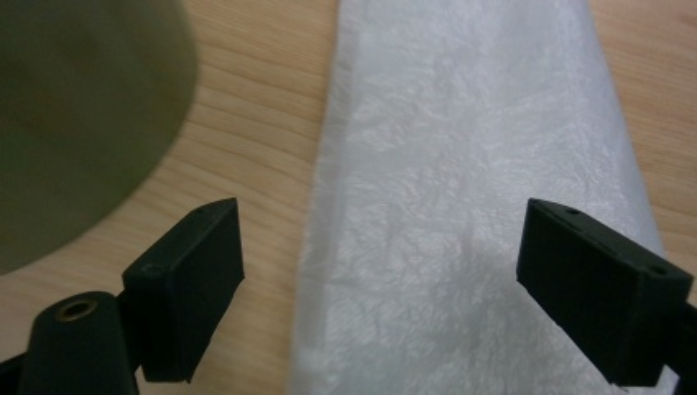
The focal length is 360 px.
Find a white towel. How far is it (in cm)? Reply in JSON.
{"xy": [469, 188], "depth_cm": 12.3}
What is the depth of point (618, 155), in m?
0.13
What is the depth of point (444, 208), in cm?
12.1
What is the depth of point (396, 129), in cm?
13.3
